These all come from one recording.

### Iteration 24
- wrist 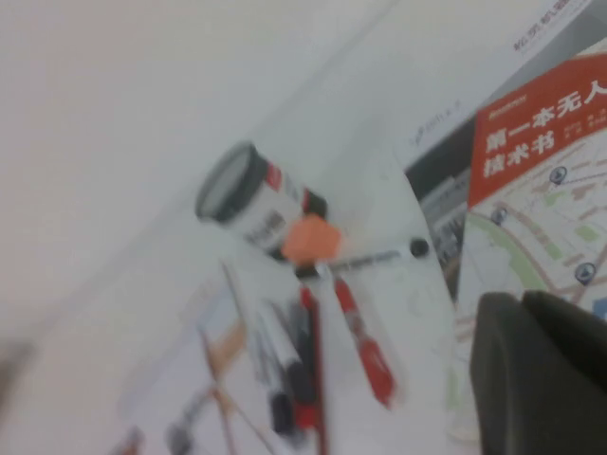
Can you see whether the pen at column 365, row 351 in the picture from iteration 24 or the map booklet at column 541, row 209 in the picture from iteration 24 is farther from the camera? pen

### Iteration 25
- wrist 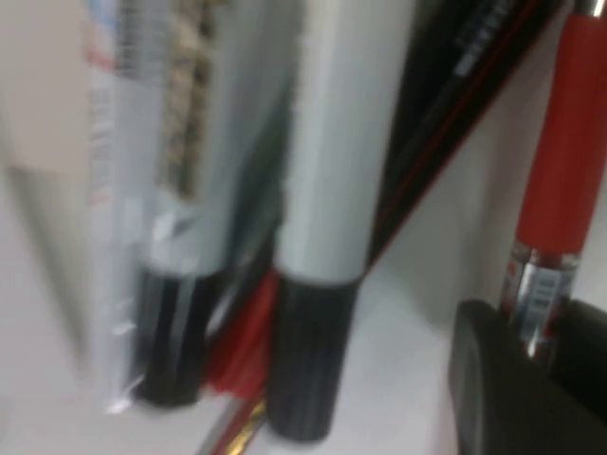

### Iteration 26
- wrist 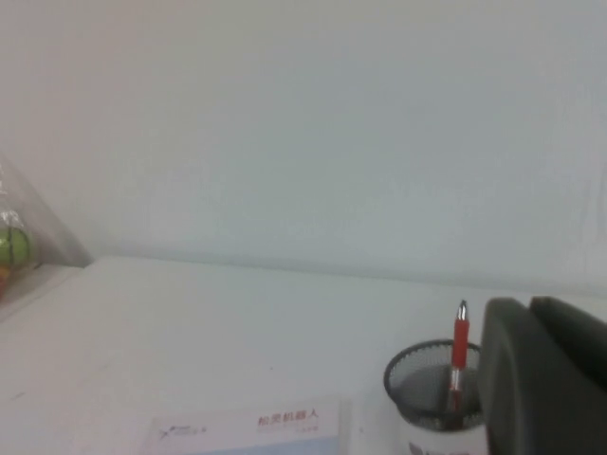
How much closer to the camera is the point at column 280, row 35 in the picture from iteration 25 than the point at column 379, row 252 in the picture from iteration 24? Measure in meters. 0.365
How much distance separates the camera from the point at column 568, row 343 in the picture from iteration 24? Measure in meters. 0.079

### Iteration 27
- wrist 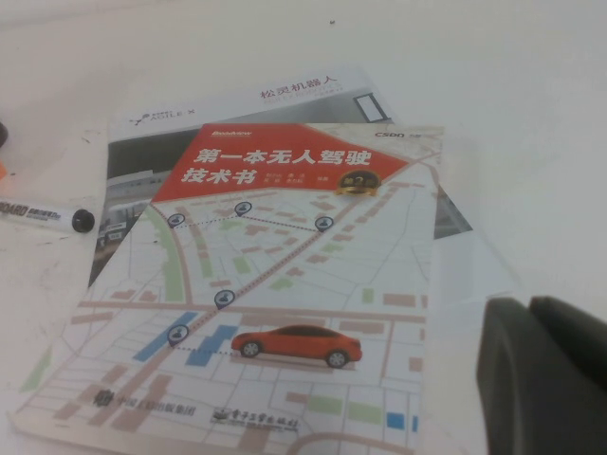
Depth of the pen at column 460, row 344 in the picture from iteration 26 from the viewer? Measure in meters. 0.462
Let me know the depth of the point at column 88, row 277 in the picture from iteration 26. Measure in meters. 1.026
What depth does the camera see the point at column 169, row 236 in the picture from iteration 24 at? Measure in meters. 0.907
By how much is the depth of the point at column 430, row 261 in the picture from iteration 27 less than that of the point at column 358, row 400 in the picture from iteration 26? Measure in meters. 0.275
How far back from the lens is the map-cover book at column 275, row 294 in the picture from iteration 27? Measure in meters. 0.298
